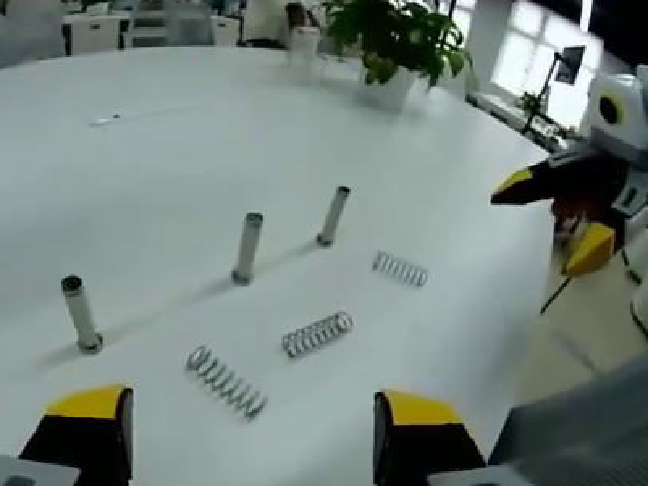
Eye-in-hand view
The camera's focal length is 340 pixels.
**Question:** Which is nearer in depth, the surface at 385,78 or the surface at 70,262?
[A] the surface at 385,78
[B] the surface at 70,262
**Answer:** [B] the surface at 70,262

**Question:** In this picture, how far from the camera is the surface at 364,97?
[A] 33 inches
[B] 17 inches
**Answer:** [A] 33 inches

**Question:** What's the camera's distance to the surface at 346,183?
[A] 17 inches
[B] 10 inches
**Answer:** [A] 17 inches

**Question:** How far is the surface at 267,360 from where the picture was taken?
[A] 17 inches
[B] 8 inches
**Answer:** [B] 8 inches

